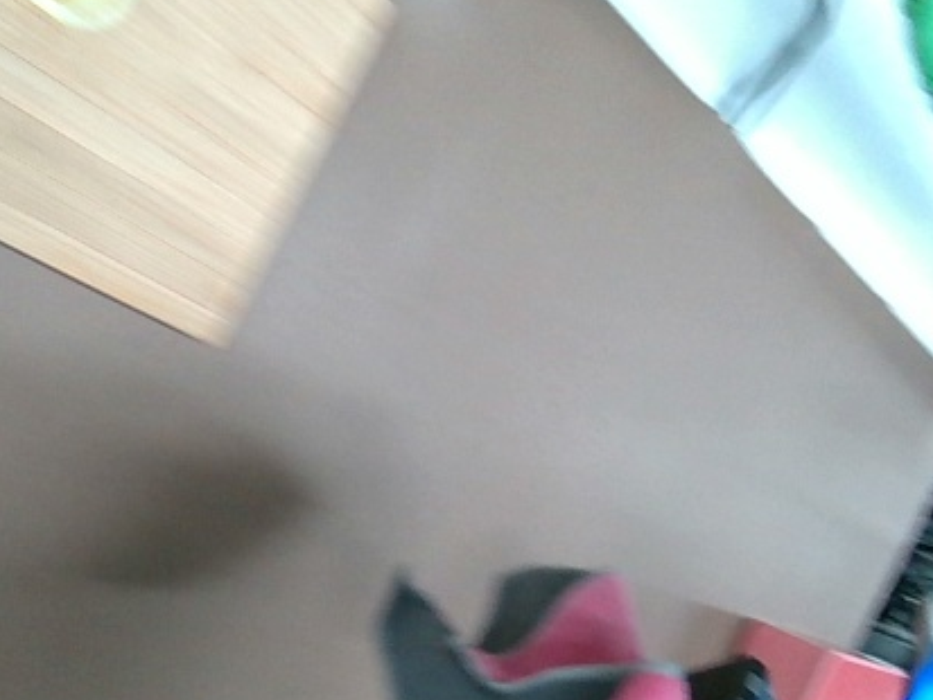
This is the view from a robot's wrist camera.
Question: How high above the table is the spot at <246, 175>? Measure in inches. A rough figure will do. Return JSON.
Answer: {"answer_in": 0}

